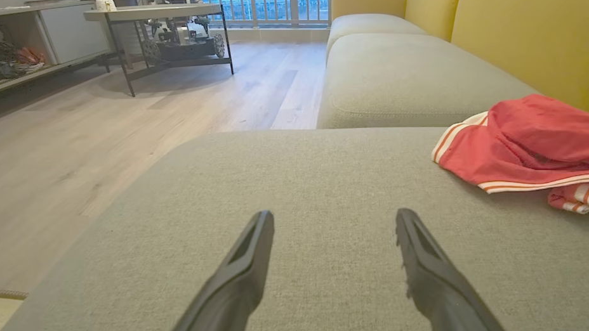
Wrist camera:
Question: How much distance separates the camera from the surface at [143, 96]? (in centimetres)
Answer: I'd say 203.0 centimetres.

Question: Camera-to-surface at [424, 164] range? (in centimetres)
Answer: Close to 35.6 centimetres.

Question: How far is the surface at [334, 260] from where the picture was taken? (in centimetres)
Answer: 24.6 centimetres, roughly.

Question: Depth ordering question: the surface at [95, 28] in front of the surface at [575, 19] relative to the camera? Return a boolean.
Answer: false

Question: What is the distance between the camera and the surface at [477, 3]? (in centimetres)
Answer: Looks like 121.7 centimetres.

